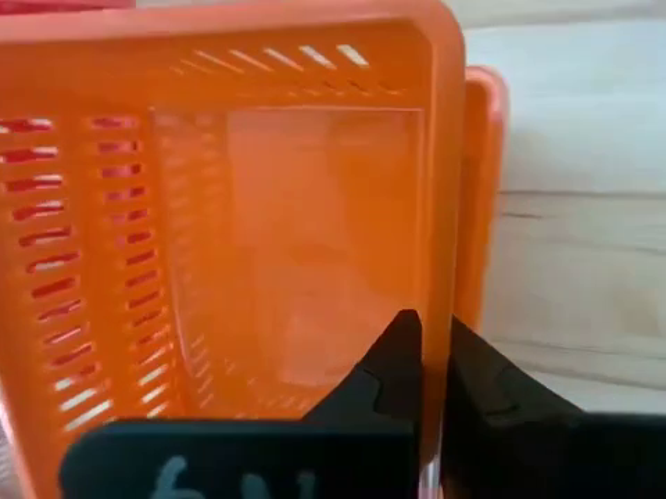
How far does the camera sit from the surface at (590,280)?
Estimated at 0.178 m.

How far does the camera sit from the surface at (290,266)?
Estimated at 0.171 m.

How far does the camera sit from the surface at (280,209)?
Estimated at 0.166 m.

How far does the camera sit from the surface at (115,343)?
Estimated at 0.168 m.

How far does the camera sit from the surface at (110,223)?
Estimated at 0.163 m.

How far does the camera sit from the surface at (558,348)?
Estimated at 0.186 m.

